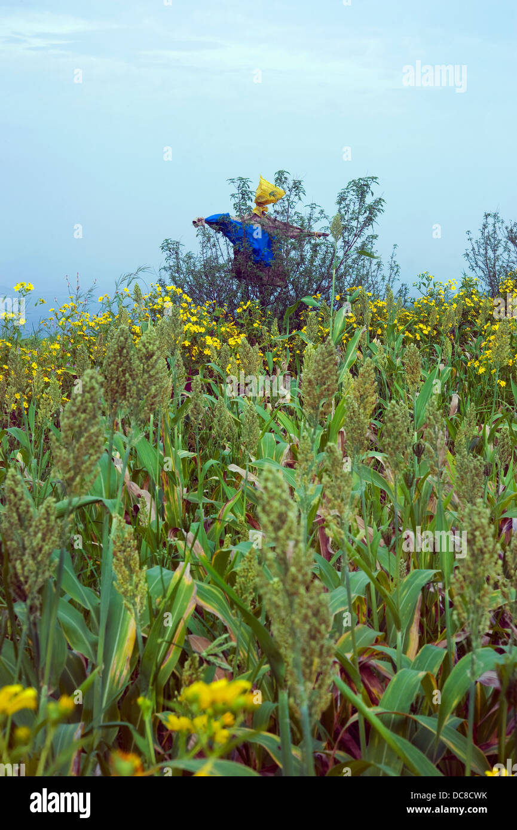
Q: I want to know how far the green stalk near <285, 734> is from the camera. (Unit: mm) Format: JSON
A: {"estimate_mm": 1387}
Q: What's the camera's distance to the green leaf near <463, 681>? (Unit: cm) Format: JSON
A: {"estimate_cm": 161.7}
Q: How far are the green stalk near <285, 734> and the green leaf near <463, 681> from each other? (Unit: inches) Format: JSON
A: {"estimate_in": 17.6}
